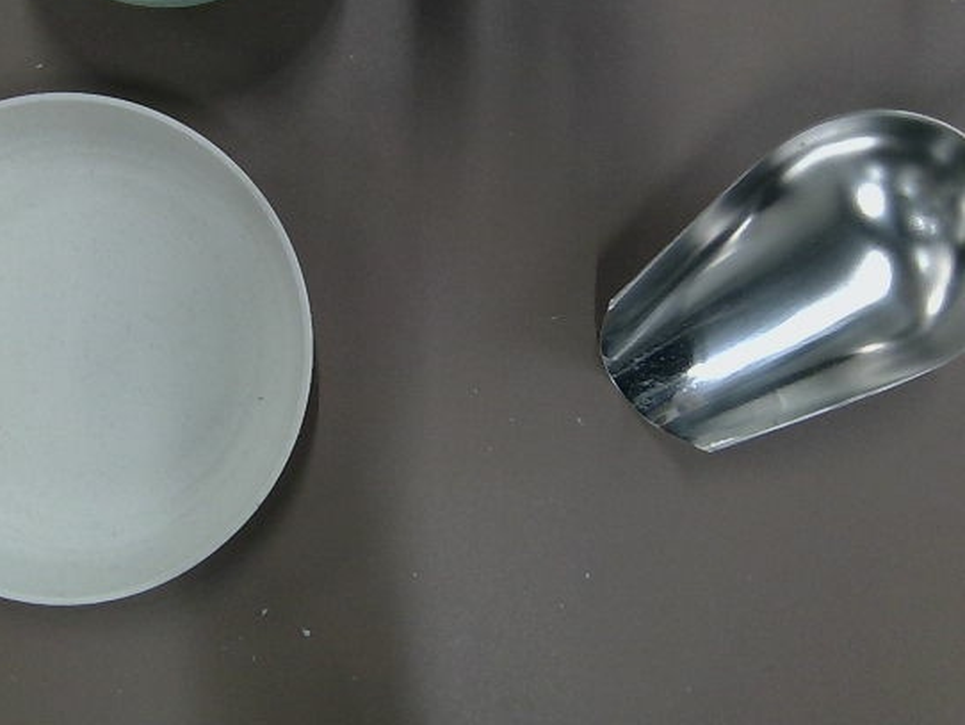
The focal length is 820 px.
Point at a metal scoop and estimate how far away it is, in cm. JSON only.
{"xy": [798, 307], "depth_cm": 31.0}
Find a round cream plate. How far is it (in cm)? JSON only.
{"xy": [56, 342], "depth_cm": 34.7}
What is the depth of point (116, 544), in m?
0.341
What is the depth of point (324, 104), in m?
0.343
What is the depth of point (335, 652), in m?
0.343
